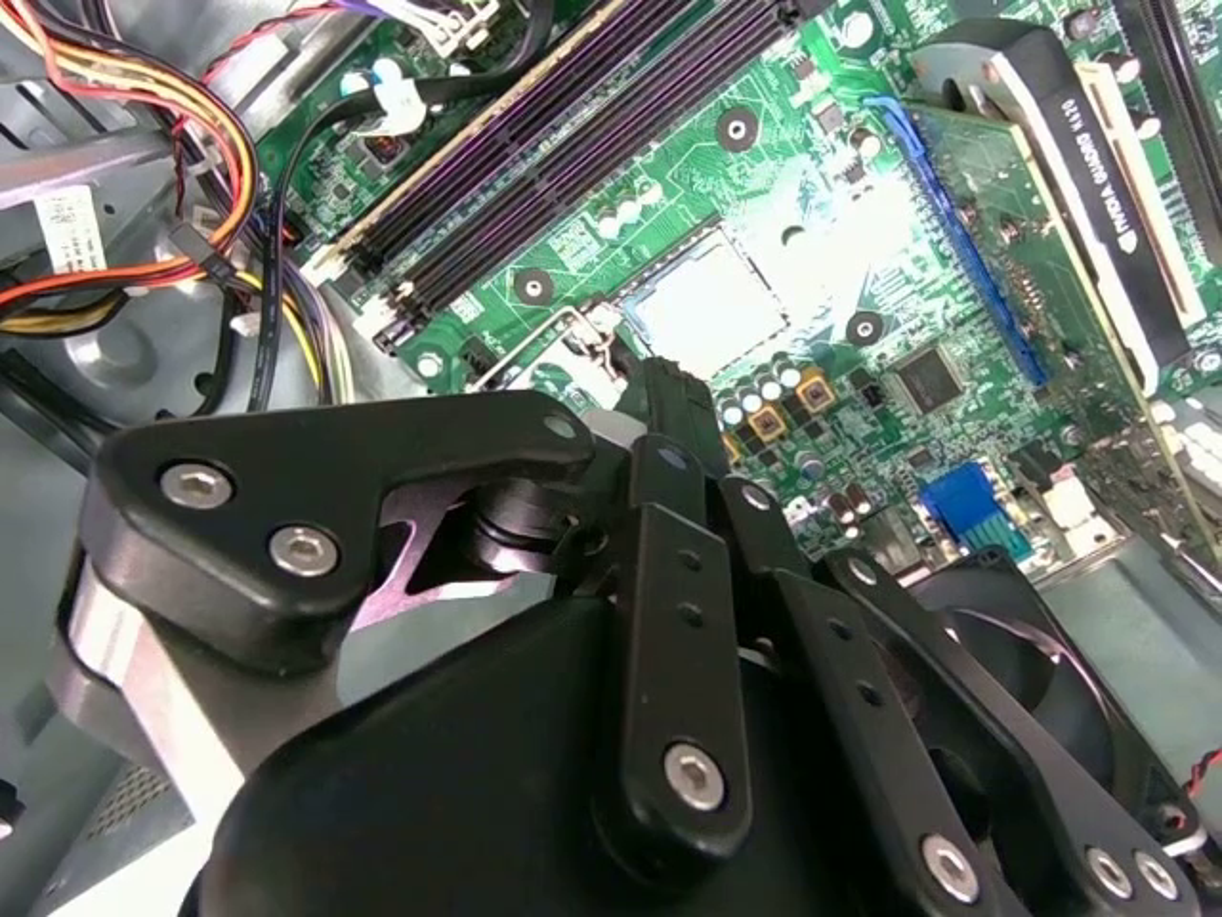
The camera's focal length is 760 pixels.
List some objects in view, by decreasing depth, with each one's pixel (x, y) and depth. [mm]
1. black cable: [222, 377], 259 mm
2. colored cable bundle: [312, 323], 235 mm
3. green motherboard: [779, 241], 229 mm
4. black cable: [361, 104], 200 mm
5. black RAM module: [734, 33], 197 mm
6. black cable: [543, 35], 171 mm
7. colored cable bundle: [79, 69], 157 mm

